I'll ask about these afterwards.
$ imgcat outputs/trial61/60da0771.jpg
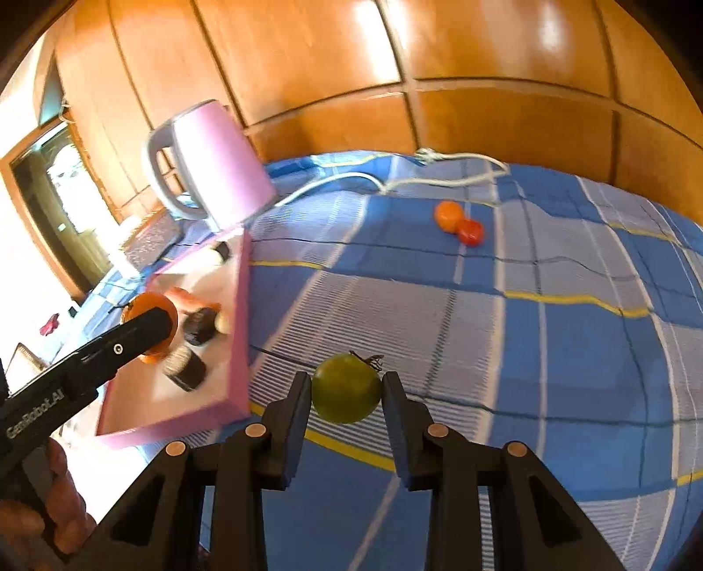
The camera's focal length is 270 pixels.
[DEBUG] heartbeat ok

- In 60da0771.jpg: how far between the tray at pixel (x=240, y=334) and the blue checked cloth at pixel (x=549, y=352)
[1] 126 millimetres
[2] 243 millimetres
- [2]
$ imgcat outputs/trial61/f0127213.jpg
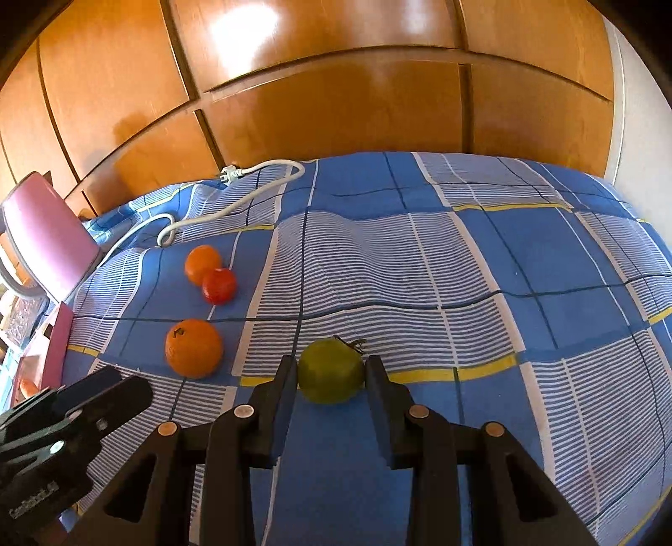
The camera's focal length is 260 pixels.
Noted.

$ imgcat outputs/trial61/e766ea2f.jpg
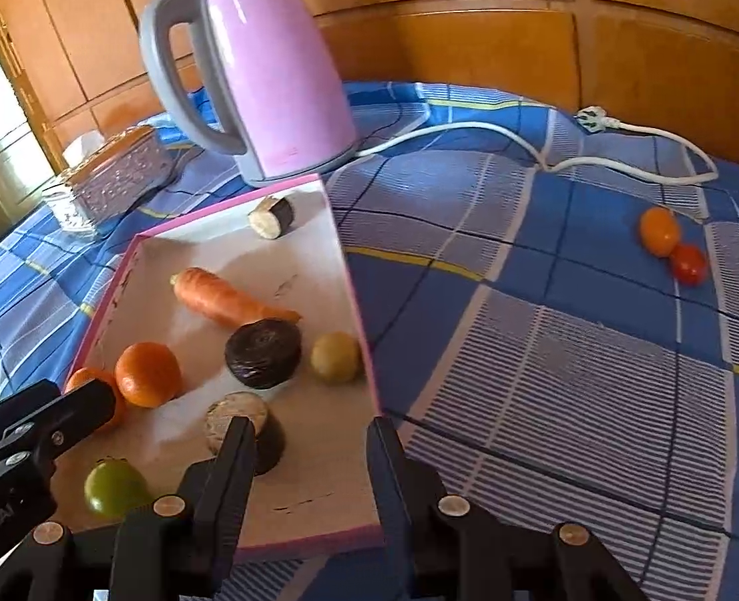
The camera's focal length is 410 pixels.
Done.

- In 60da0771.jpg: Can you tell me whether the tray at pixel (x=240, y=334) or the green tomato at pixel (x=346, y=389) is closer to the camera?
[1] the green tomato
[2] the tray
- [1]
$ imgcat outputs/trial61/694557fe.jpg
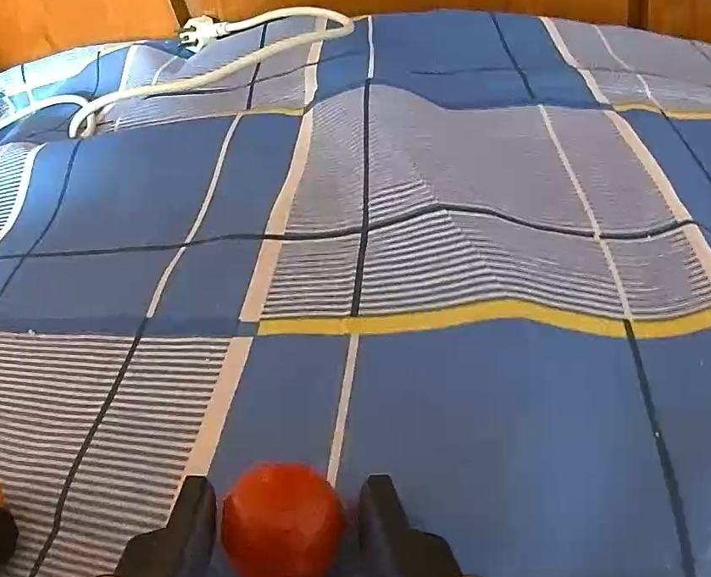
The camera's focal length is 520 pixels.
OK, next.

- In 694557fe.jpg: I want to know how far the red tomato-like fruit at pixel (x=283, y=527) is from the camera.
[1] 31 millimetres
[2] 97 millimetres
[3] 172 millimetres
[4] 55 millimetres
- [2]
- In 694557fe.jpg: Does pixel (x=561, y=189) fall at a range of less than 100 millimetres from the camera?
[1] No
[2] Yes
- [1]
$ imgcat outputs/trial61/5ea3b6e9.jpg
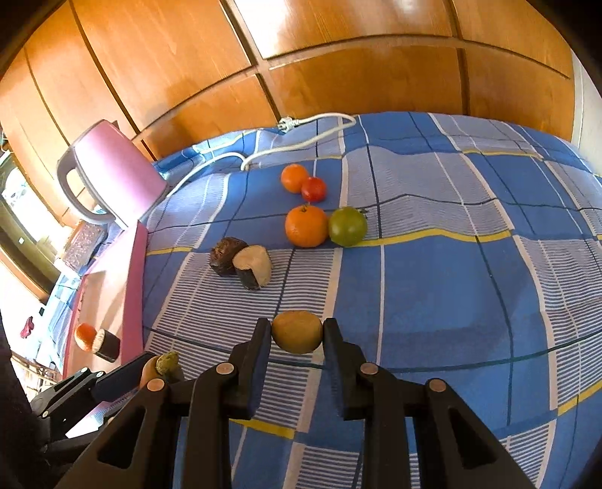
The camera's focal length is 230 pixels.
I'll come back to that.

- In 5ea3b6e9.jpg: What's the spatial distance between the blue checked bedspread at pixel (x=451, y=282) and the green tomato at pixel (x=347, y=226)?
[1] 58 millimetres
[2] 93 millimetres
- [2]
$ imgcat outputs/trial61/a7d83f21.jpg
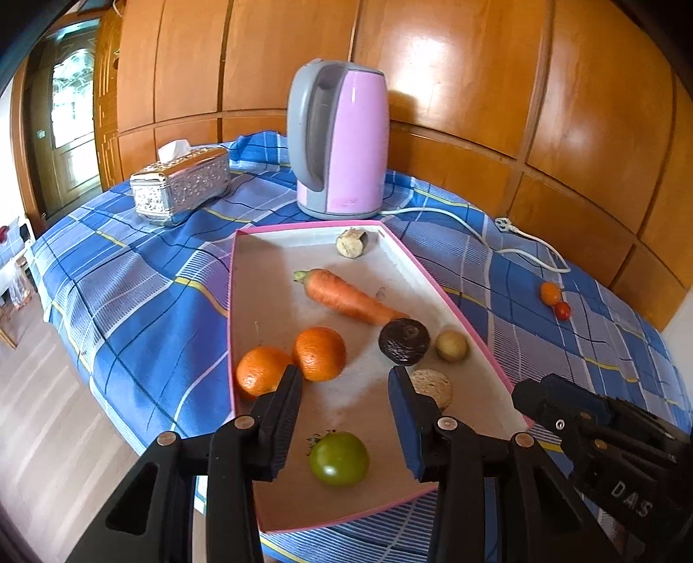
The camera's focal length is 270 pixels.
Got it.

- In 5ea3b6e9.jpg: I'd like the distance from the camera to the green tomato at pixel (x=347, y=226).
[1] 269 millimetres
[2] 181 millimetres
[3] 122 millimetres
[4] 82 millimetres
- [2]
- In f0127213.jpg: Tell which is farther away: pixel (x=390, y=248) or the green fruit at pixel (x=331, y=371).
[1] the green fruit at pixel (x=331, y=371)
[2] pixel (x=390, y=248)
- [2]
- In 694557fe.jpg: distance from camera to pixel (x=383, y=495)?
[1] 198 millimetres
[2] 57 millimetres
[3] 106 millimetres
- [3]
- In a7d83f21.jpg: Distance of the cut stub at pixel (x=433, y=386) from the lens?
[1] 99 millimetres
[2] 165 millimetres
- [2]
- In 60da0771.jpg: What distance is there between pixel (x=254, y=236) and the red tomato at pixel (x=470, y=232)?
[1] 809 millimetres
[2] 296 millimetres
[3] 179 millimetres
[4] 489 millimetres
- [2]
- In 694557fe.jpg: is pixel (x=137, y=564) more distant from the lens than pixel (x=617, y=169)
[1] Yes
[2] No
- [2]
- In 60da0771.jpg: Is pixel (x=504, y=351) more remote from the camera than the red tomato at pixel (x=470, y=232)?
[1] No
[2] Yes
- [1]
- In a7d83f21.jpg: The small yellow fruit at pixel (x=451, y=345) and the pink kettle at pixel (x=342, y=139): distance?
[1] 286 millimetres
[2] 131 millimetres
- [1]
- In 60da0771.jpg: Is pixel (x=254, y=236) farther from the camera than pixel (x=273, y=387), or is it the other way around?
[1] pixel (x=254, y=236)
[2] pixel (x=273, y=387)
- [1]
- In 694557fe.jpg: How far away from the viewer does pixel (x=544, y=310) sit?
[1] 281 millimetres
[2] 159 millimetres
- [2]
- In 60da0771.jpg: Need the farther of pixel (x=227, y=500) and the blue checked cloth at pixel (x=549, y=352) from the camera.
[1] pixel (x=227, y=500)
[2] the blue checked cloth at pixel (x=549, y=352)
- [2]
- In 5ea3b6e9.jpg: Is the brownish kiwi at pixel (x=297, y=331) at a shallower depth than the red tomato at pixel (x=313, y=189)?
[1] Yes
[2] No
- [1]
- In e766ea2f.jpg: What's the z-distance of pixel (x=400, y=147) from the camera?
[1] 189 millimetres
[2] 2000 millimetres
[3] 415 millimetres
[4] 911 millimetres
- [3]
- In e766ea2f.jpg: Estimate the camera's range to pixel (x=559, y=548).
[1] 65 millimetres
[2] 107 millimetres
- [1]
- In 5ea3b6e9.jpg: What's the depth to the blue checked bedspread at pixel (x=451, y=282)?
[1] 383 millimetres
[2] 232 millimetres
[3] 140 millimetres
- [3]
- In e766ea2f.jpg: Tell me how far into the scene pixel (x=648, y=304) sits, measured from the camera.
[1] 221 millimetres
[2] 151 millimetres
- [1]
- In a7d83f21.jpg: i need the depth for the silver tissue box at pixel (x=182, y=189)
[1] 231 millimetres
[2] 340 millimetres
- [2]
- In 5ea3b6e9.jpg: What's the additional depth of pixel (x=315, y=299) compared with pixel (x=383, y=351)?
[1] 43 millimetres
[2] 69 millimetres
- [1]
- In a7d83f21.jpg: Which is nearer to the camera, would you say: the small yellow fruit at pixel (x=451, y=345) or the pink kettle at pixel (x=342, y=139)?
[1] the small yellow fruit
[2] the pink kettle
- [1]
